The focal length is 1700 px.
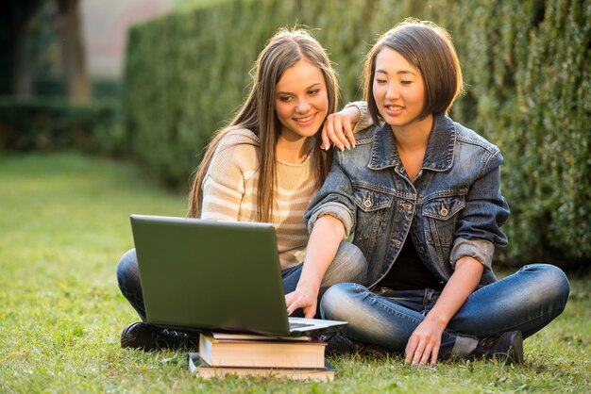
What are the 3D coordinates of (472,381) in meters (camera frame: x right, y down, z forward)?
(0.62, 0.64, 5.92)

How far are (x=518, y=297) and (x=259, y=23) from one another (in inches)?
562

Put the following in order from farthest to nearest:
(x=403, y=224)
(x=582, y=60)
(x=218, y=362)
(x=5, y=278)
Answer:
(x=5, y=278)
(x=582, y=60)
(x=403, y=224)
(x=218, y=362)

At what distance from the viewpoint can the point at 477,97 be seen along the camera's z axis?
486 inches

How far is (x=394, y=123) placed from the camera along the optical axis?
22.8 feet

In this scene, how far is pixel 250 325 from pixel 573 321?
3793 mm

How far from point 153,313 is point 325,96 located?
1.62 meters

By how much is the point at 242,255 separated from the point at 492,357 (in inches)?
55.3

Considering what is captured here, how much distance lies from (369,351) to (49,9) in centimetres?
5185

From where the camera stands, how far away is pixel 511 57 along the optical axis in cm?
1138

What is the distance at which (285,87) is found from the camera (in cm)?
716

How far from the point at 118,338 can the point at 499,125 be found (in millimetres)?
4856

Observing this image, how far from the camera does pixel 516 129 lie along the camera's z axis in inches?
447

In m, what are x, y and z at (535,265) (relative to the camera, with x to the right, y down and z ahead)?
(0.95, 0.27, 6.71)

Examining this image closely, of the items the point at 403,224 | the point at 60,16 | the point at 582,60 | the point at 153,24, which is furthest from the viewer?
the point at 60,16

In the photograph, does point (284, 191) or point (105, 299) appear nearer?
point (284, 191)

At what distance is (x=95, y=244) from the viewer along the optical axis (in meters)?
16.2

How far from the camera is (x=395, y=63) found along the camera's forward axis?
6.77 m

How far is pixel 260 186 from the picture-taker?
7.24 meters

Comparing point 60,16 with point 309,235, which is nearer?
point 309,235

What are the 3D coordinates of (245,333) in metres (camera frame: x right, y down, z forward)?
(-0.17, 0.48, 5.93)

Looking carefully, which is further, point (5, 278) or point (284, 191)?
point (5, 278)

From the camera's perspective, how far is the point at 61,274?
12.4m
